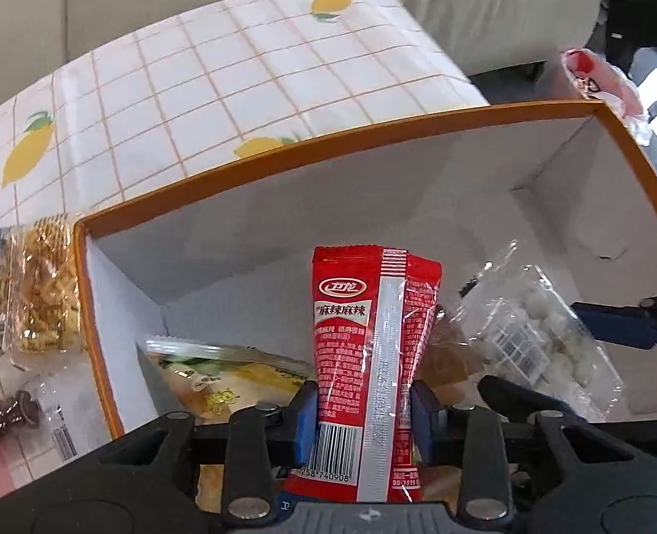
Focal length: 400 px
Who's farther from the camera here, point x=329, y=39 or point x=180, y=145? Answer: The more distant is point x=329, y=39.
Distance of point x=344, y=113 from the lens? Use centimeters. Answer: The depth is 31.1 cm.
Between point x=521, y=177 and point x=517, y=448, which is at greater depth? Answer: I think point x=521, y=177.
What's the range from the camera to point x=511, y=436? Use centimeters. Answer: Close to 8.4 cm.
